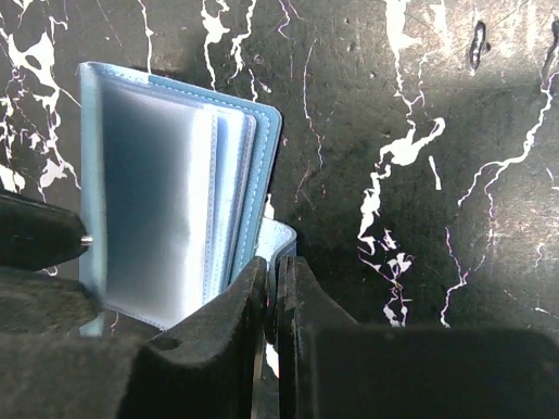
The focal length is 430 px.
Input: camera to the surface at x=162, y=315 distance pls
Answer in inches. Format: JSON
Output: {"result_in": 7.3}
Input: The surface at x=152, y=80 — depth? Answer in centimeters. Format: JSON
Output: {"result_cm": 16.6}
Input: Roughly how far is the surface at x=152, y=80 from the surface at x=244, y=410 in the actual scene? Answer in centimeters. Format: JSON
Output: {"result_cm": 12.8}
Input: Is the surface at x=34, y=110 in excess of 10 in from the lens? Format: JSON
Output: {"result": false}
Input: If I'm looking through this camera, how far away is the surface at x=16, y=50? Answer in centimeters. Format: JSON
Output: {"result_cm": 19.6}
